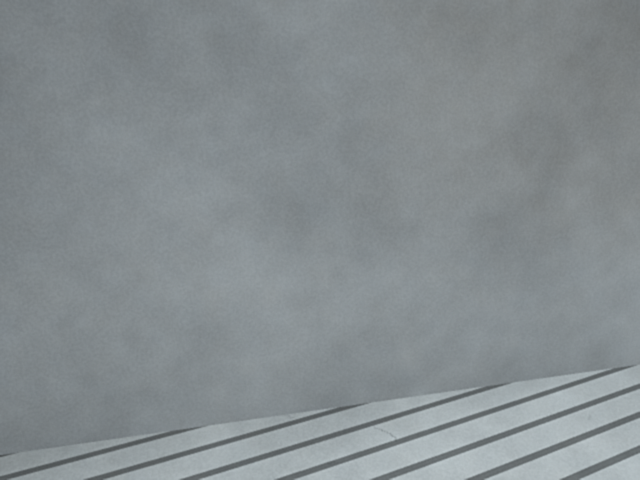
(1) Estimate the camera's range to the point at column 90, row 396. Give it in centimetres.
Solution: 16.7 cm.
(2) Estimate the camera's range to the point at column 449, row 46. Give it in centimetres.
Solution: 15.8 cm.
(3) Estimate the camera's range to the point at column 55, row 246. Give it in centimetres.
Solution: 15.0 cm.
